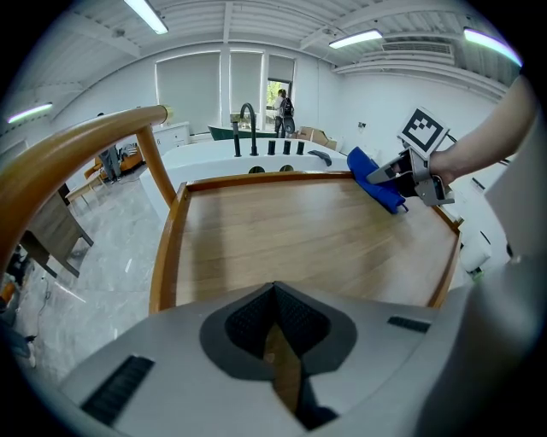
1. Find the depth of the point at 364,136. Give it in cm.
~258.6 centimeters
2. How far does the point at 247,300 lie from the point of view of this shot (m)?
~0.078 meters
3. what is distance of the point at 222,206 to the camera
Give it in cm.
~17.6 centimeters
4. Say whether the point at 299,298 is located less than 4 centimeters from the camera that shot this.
nope
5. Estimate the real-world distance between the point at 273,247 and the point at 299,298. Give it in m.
~0.067 meters
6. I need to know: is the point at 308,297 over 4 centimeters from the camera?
yep
